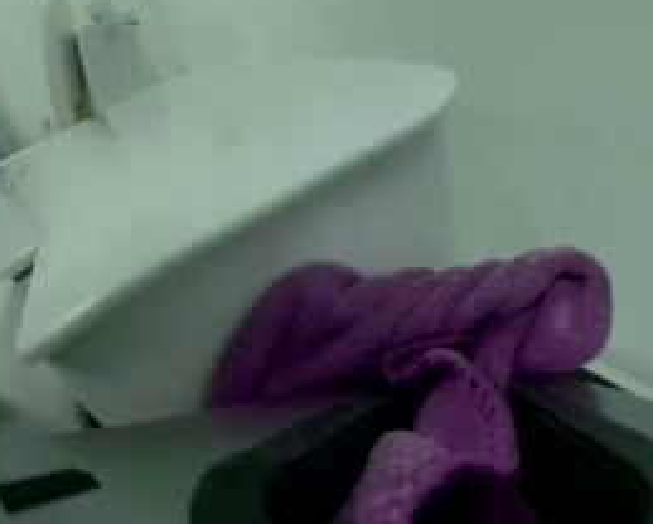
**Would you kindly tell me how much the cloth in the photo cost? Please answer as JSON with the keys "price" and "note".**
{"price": null, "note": "The price of the cloth can't be told from the photo."}

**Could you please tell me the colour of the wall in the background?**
Pale greenish grey

**Please tell me the depth of the point at (384, 318) as seen from the camera.**
about 10.8 cm

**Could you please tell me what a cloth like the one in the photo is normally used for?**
A cloth like this is normally used for wiping or drying surfaces.

**Nearer to camera: the point at (412, 298), or the point at (644, 11)?**
the point at (412, 298)

**Quick sanity check: the point at (566, 142) more than 70 cm out from the camera? Answer yes or no.**
no

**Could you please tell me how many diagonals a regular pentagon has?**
A regular pentagon has five diagonals.

**For this photo, is the point at (571, 444) or the cloth near (419, 328) closer to the camera?**
the point at (571, 444)

